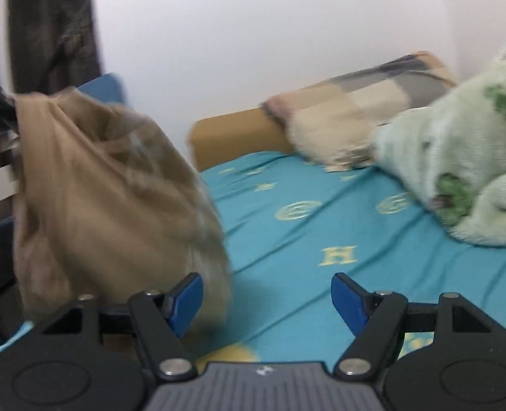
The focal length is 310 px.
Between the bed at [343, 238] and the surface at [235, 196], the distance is 33.4 centimeters.
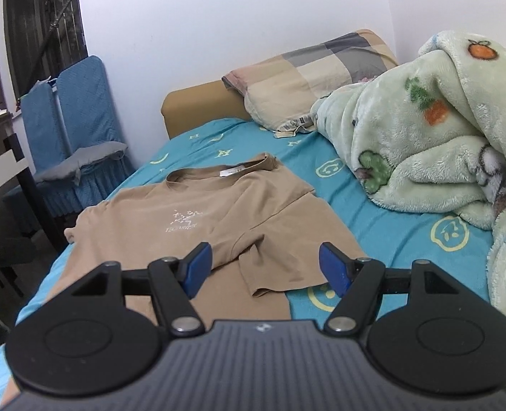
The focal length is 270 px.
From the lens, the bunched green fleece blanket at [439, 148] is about 30.0 centimeters away.
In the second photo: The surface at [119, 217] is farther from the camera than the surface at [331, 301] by 20.7 centimeters.
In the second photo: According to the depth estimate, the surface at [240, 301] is 28.3 centimeters from the camera.
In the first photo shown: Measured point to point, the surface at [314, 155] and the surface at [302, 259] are 50.6 centimeters apart.
